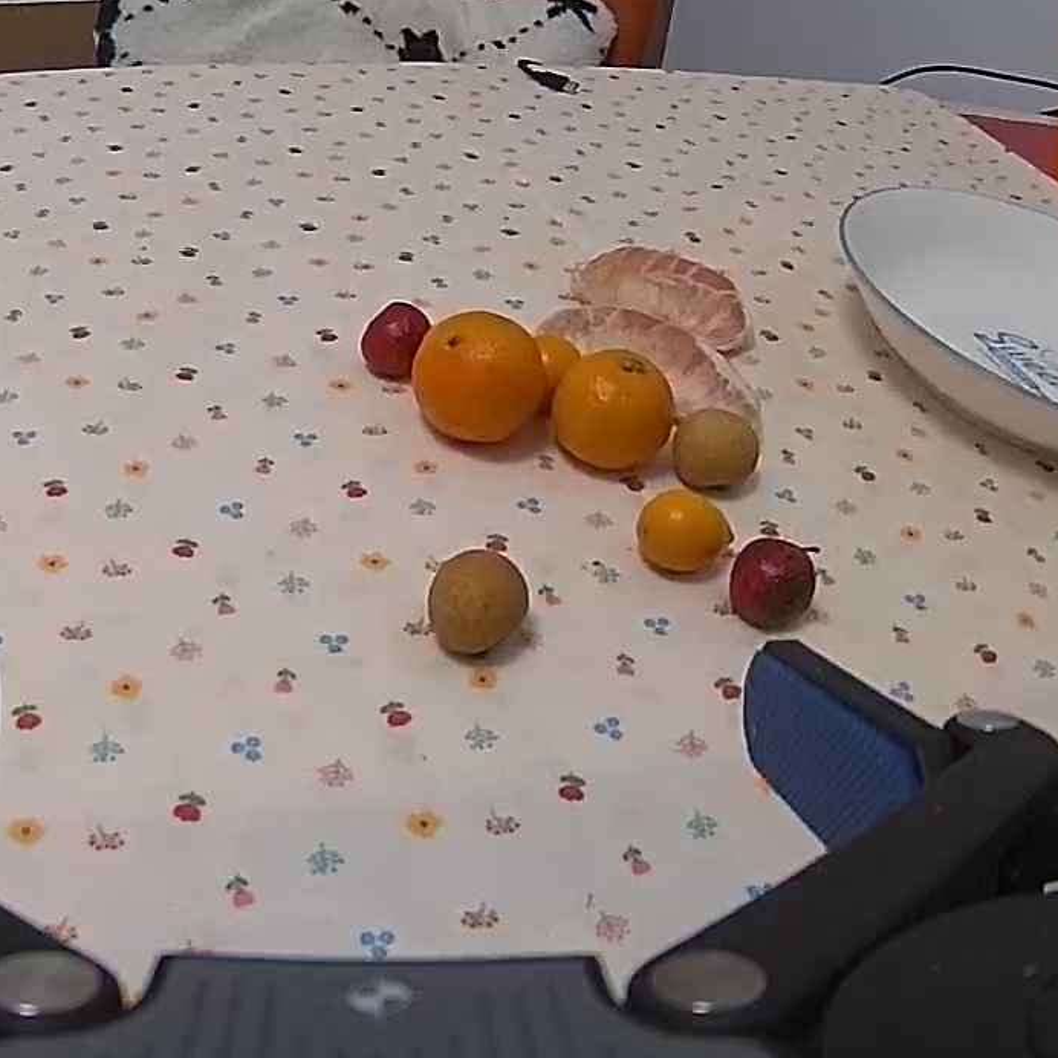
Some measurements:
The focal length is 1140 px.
1. What's the brown round fruit at pixel (476, 598)'s width? (in centimeters) Tell me briefly.
roughly 2.7 cm
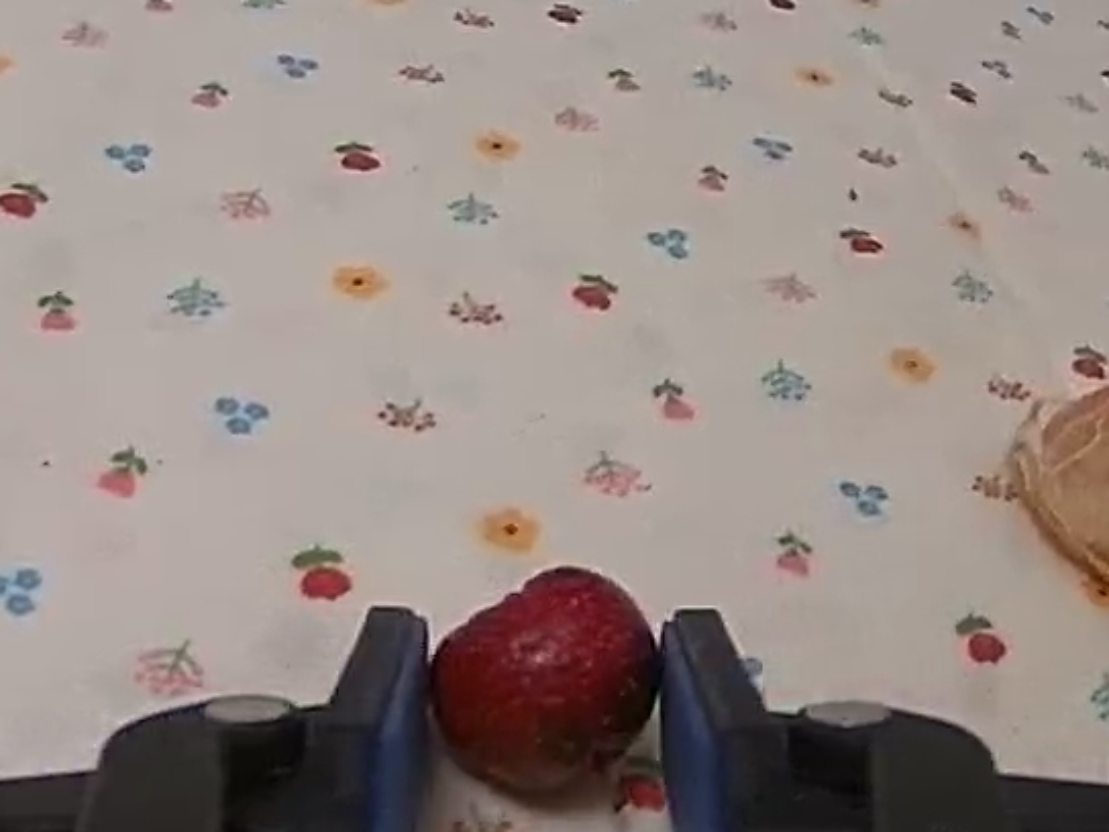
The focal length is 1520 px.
2. What's the red fruit at pixel (549, 678)'s width? (in centimeters) Tell me briefly.
roughly 2.4 cm
